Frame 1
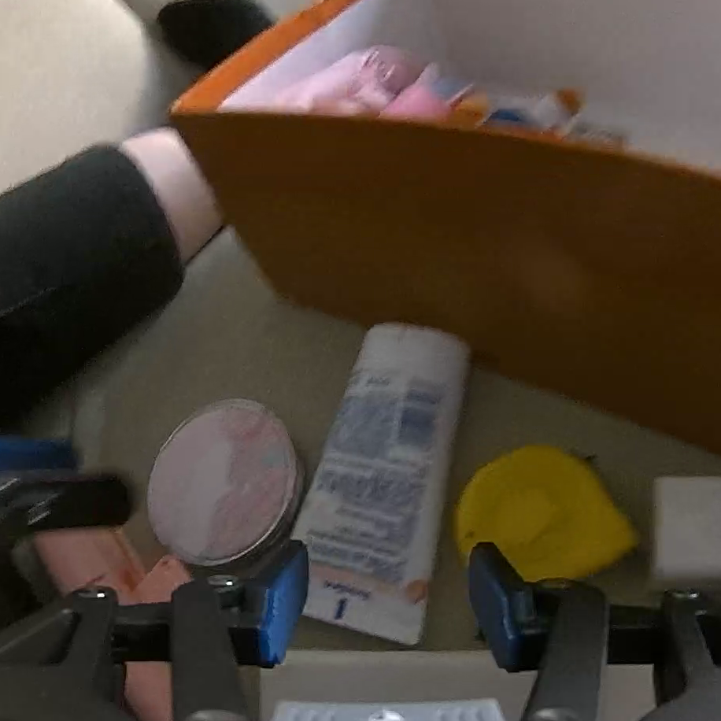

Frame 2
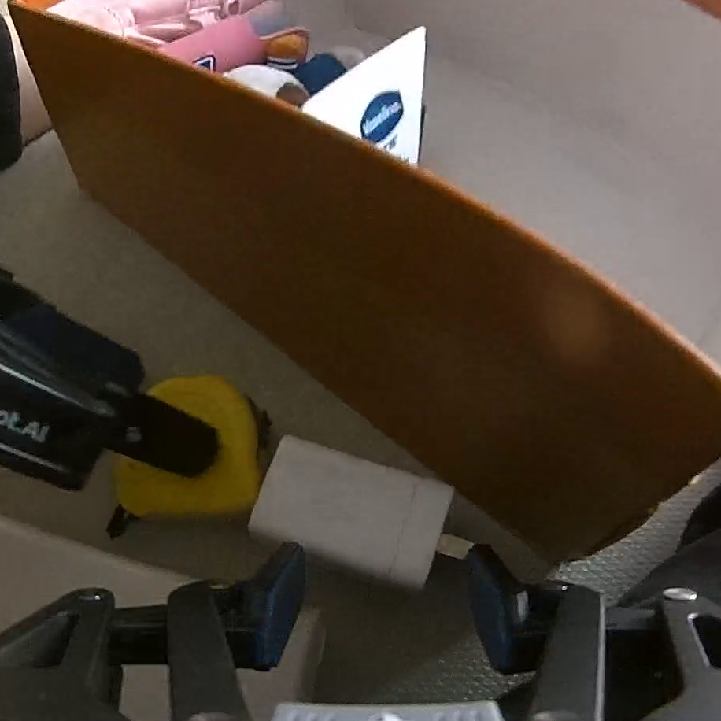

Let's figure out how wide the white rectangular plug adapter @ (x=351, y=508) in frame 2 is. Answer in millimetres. 31 mm
